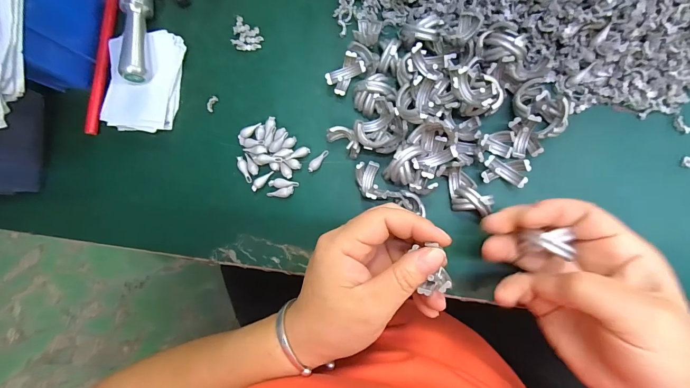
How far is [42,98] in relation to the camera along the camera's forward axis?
28.0cm

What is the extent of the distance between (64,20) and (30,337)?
5.092 feet

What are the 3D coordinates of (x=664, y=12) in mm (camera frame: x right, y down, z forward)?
(207, -118, 210)

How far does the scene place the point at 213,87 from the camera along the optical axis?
0.910ft

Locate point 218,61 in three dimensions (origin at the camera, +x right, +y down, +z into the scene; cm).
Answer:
(-10.8, -11.3, 27.7)

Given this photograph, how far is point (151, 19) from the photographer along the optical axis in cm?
28.1

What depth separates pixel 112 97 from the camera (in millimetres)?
278

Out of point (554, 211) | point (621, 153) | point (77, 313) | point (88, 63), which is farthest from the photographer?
point (77, 313)

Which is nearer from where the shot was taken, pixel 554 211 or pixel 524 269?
pixel 554 211

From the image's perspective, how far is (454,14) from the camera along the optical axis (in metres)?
0.248

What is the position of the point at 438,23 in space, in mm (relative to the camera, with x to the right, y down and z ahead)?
(70, -128, 243)

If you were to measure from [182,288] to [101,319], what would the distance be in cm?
32.2

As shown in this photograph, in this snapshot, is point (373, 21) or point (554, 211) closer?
point (554, 211)

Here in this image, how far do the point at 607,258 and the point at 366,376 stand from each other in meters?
0.165

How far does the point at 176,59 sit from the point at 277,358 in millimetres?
250

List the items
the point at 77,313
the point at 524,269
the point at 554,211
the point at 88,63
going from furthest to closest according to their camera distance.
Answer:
1. the point at 77,313
2. the point at 88,63
3. the point at 524,269
4. the point at 554,211

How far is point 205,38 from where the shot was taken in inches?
11.01

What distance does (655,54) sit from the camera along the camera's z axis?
8.70 inches

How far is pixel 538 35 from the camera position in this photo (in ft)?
0.773

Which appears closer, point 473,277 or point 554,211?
point 554,211

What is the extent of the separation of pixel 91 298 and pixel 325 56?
4.467ft

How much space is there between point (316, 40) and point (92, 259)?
1283mm

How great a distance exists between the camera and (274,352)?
0.208 meters
